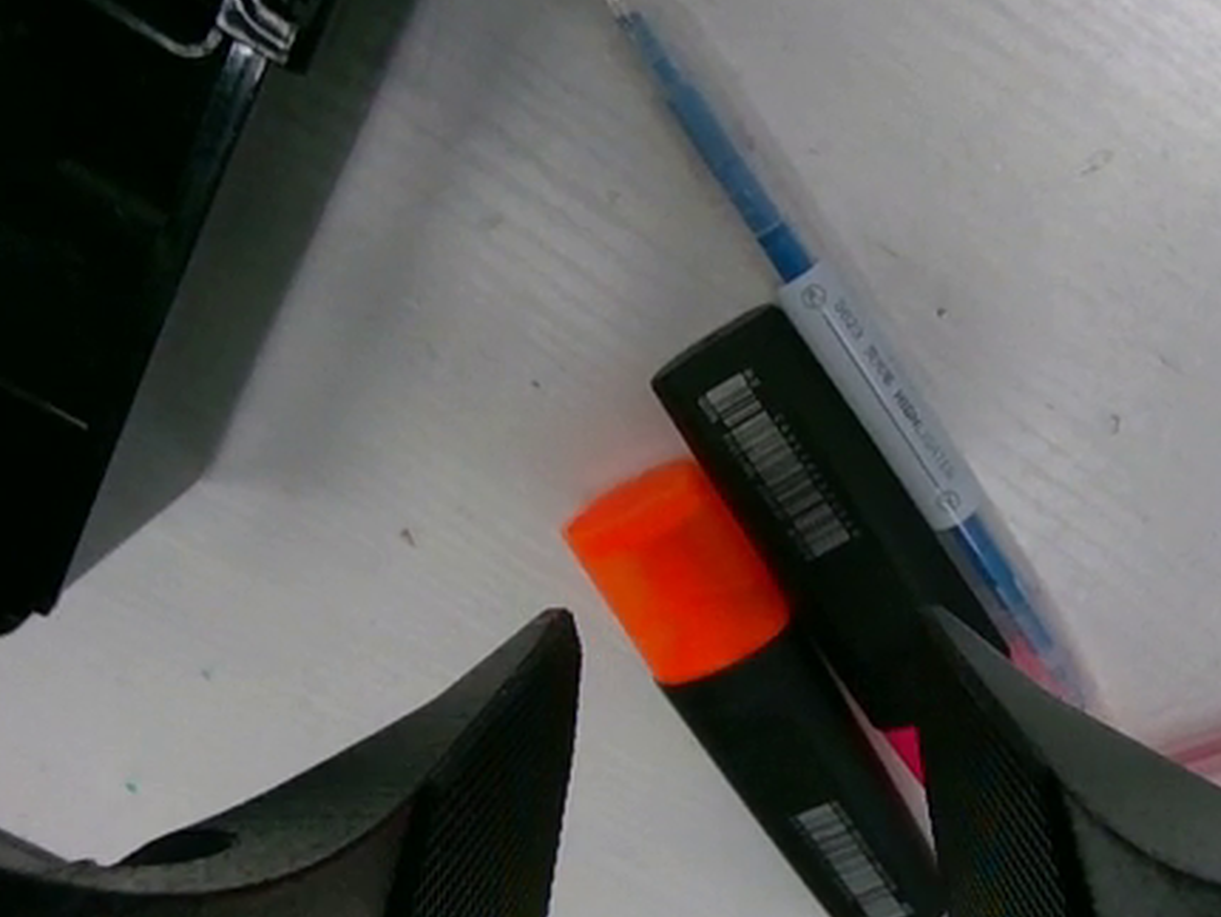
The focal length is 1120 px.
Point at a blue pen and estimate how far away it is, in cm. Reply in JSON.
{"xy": [824, 305], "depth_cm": 16.9}
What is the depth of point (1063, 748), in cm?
9.5
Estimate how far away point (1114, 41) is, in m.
0.159
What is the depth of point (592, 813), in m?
0.222
